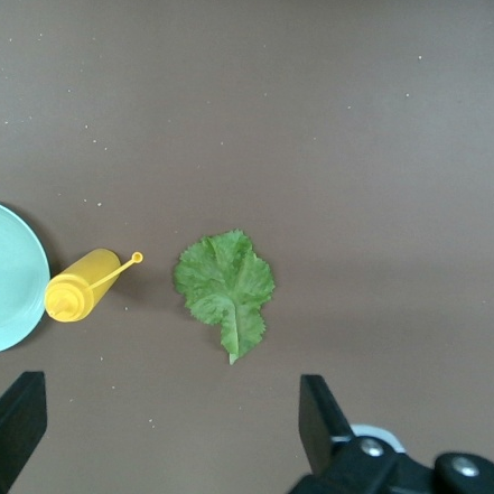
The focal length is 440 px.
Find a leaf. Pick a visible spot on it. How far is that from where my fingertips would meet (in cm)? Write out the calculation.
Where the fingertips would meet: at (177, 385), depth: about 16.4 cm
Leaf: at (223, 280), depth: about 54.2 cm
Forward = object depth - fingertip depth = 54.2 - 16.4 = 37.8 cm
Right of the fingertips: about 3.3 cm
Down from the fingertips: about 0.7 cm
Straight-line distance = sqrt(forward^2 + right^2 + down^2) = sqrt(37.8^2 + 3.3^2 + 0.7^2) = 38.0 cm
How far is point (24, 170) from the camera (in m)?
0.531
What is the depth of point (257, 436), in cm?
58.1
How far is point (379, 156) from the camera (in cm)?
53.3
